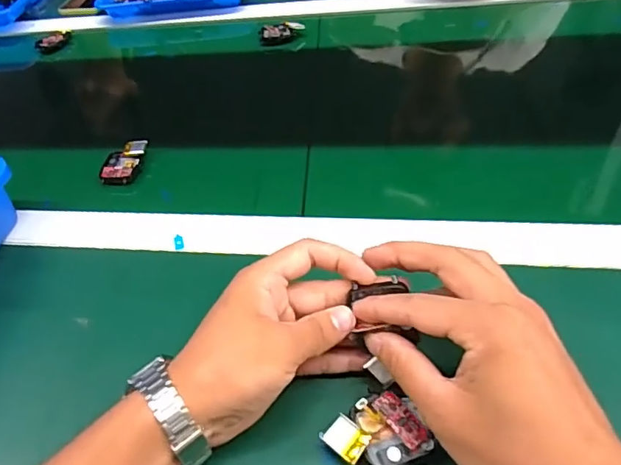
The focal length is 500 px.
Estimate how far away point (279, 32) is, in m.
0.66
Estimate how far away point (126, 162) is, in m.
0.49
